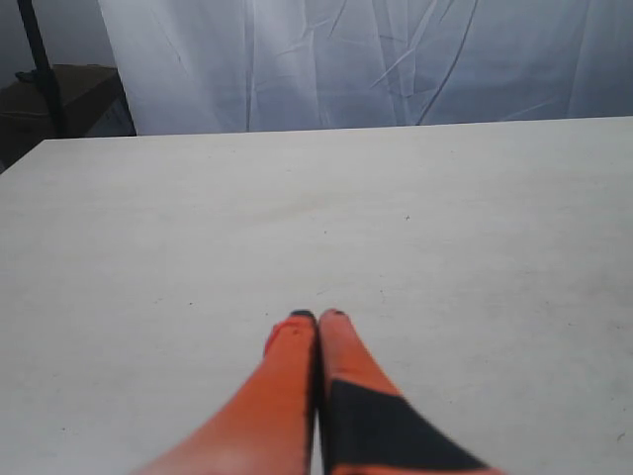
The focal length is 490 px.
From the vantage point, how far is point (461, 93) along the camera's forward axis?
806 millimetres

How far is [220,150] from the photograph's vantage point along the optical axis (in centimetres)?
64.8

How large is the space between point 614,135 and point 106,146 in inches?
26.45

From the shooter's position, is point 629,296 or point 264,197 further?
point 264,197

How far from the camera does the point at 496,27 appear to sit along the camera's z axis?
74.7 centimetres

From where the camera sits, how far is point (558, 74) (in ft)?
2.544

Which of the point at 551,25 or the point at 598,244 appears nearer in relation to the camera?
the point at 598,244

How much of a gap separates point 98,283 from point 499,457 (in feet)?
1.109

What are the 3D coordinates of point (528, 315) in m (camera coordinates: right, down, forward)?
(0.160, 0.074, 0.368)

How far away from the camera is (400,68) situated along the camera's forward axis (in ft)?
2.585

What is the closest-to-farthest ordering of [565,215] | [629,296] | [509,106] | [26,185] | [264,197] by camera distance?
[629,296], [565,215], [264,197], [26,185], [509,106]

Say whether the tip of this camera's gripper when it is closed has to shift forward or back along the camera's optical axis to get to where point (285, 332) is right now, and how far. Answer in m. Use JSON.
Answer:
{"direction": "back", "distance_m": 0.018}

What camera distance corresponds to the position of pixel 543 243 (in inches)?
17.36

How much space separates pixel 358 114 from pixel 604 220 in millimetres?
451

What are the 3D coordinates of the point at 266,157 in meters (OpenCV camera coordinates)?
(-0.062, -0.074, 0.623)

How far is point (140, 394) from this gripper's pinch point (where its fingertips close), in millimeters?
253

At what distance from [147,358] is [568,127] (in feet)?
1.937

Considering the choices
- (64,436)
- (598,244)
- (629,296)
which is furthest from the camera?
(598,244)

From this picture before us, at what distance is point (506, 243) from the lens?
44.4cm

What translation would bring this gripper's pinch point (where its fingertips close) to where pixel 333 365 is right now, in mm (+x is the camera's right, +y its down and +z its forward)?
(2, -4, -30)

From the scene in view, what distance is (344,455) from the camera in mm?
64

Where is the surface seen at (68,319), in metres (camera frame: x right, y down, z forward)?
(-0.196, 0.082, 0.391)

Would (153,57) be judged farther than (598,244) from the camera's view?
Yes

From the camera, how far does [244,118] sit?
822 mm

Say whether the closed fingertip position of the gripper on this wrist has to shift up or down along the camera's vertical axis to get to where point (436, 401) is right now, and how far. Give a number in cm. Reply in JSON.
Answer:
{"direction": "down", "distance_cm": 8.5}

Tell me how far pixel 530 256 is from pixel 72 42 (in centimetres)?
88.7

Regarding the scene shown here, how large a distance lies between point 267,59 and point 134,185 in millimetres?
323
